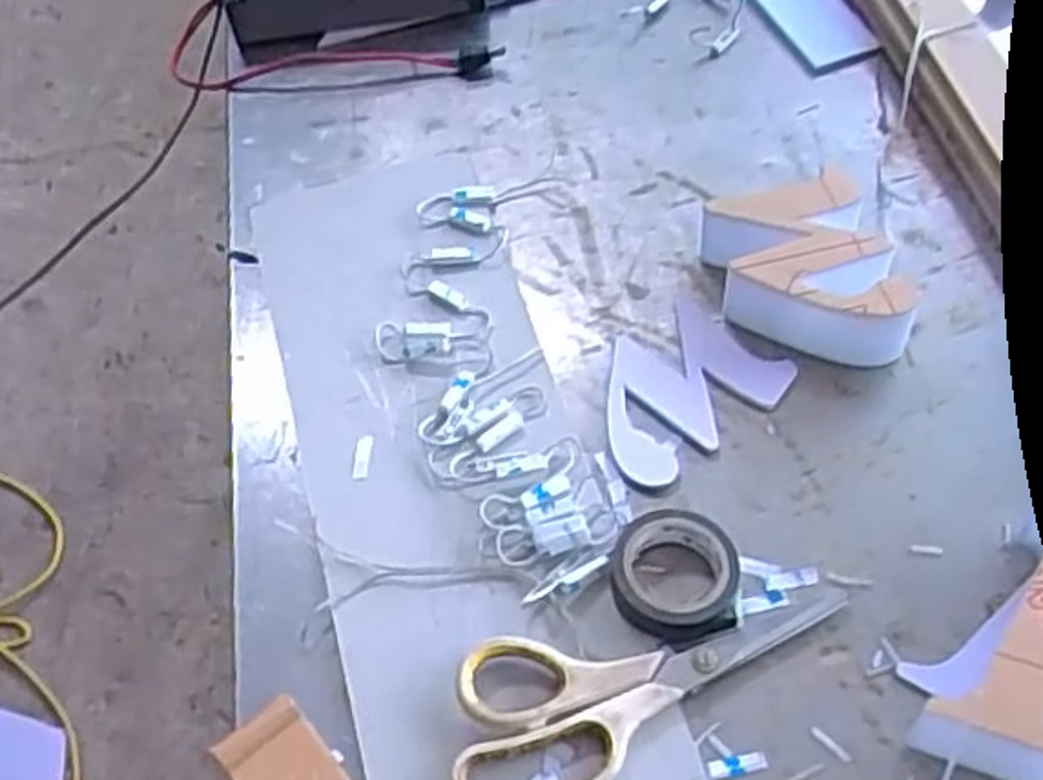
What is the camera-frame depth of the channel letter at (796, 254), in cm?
59.6
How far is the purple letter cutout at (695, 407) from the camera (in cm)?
58.3
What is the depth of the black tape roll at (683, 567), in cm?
50.8
